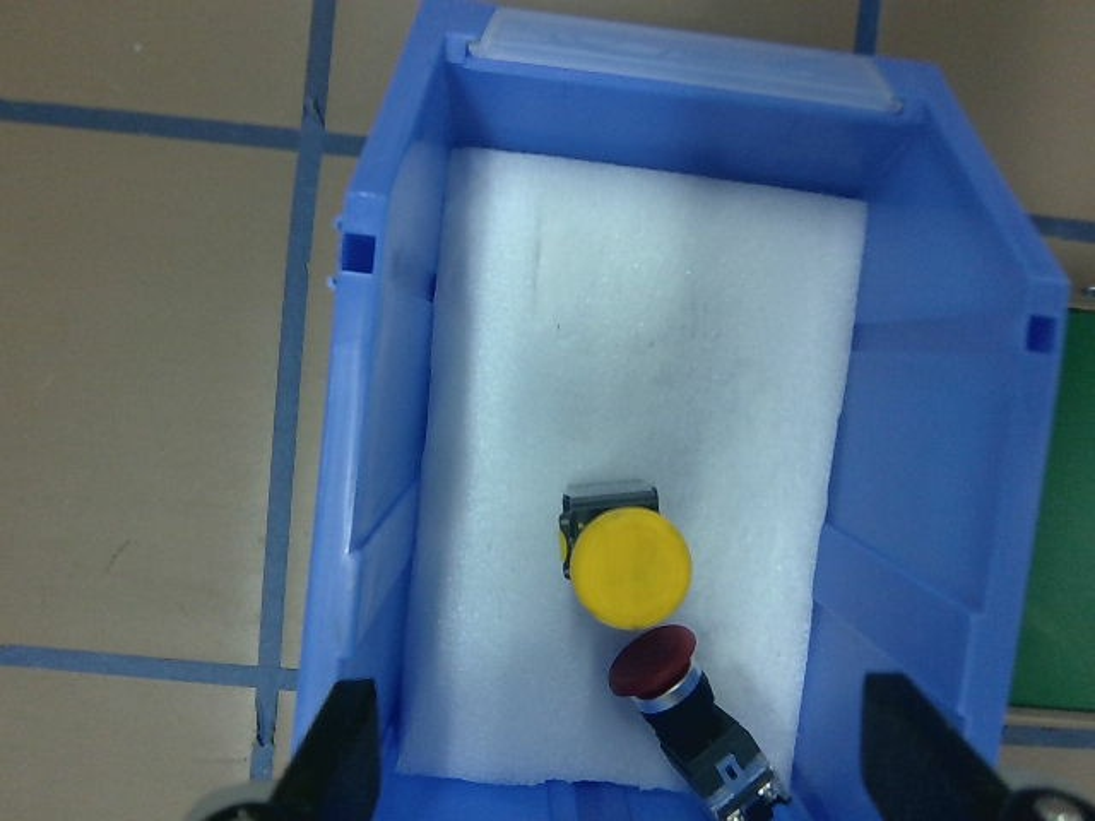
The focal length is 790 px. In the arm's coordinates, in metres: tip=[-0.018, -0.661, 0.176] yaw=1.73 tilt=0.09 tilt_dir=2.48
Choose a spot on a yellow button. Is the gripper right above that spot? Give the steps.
Yellow button: pixel (628, 563)
Where the gripper would land: (575, 579)
Gap right in the image ≈ 0.017 m
Gap up in the image ≈ 0.005 m
Image right, in the arm's axes = (cos(yaw), sin(yaw)) = (cos(1.73), sin(1.73)) = (-0.159, 0.987)
Image up, in the arm's axes = (-sin(yaw), cos(yaw)) = (-0.987, -0.159)
Move = gap right × image right + gap up × image up = 0.017 × (-0.159, 0.987) + 0.005 × (-0.987, -0.159) = (-0.008, 0.016) m
Target = tip + move = (-0.018, -0.661) + (-0.008, 0.016) = (-0.026, -0.645) m
Length of the move = √((-0.008)² + 0.016²) = 0.018 m
Lined up (within 0.02 m)? 0.018 < 0.02, so yes
